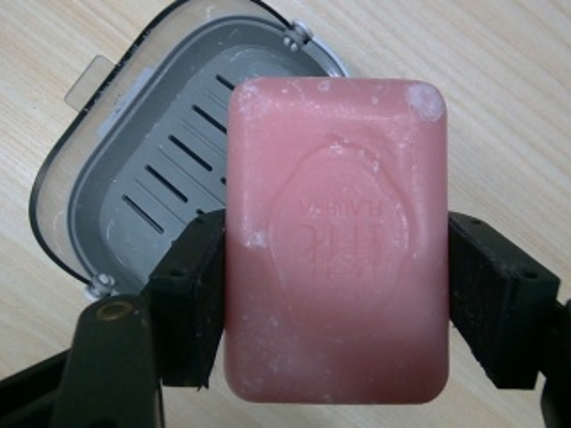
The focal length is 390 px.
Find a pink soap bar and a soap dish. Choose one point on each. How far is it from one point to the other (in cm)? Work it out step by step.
Pink soap bar: pixel (338, 316), depth ≈ 8.2 cm
Soap dish: pixel (132, 172), depth ≈ 16.8 cm
Offset across the image ≈ 9.0 cm
Depth offset = 16.8 - 8.2 = 8.6 cm
Distance = √(offset across the image² + depth offset²) = √(9.0² + 8.6²) = 12.4 cm
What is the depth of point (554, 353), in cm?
6.8
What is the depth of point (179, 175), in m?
0.165
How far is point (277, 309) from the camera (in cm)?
8.3
